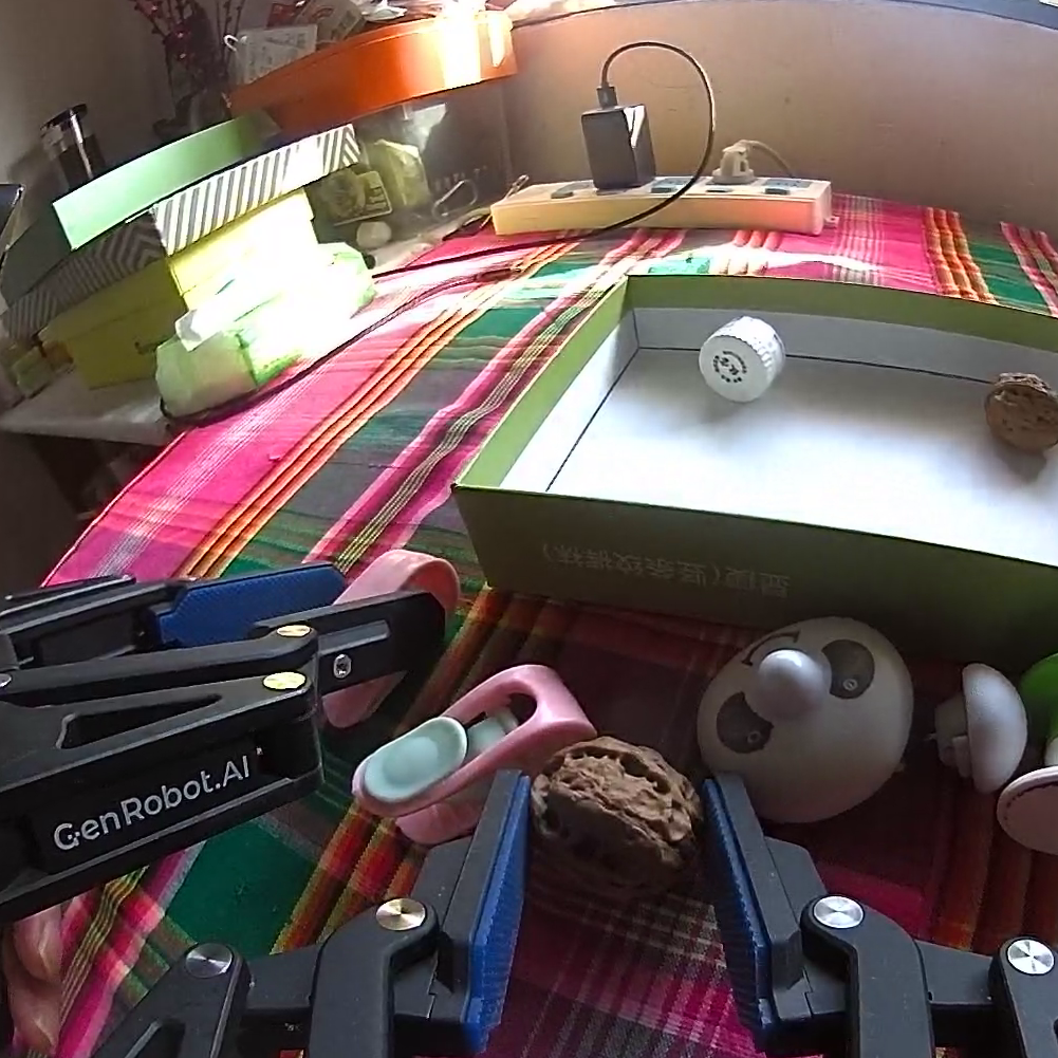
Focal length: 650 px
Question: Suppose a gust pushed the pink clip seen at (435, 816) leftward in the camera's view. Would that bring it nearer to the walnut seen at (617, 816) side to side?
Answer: No

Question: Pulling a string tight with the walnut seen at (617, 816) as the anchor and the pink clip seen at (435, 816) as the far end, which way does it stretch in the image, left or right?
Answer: Left

